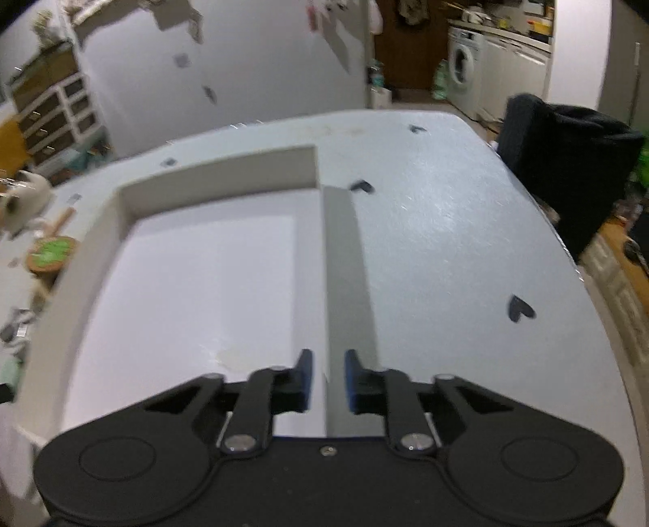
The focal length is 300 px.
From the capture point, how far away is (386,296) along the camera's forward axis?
0.23 m

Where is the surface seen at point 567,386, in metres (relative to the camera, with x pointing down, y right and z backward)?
(0.080, 0.178, -0.166)

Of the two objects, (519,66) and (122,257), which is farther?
(519,66)

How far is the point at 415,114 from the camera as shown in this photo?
470mm

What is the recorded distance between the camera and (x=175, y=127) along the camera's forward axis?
101.9cm

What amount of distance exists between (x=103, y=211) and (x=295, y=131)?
31.7 cm

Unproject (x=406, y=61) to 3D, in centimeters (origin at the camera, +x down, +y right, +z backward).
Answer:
(-220.6, 74.3, -236.6)

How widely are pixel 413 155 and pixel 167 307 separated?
1.143 ft

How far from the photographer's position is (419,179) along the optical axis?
1.096 ft

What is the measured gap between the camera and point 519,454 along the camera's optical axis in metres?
0.04

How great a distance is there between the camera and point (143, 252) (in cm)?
29.9

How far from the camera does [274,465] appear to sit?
0.05 metres

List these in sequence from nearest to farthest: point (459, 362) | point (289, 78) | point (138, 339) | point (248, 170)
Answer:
point (459, 362), point (138, 339), point (248, 170), point (289, 78)

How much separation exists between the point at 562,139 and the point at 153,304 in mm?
565

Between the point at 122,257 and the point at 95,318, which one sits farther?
the point at 122,257

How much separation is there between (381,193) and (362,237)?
7.6cm

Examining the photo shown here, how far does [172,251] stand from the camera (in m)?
0.29

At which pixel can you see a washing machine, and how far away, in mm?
[463,61], 1938 mm
